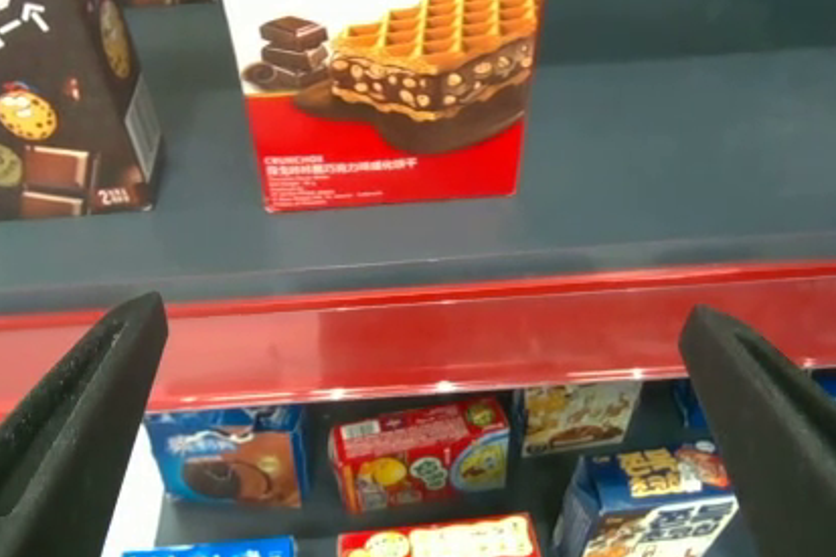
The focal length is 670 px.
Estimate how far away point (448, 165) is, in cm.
24.9
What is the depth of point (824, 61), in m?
0.31
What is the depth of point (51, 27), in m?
0.20
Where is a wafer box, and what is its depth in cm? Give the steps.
Location: (385, 69)
Endpoints: (245, 99), (527, 99)
Apparent span = 527 - 245 = 282 px
Physical span ≈ 9.8 cm
Depth = focal length · physical span / apparent span = 670 · 9.8 / 282 = 23.3 cm
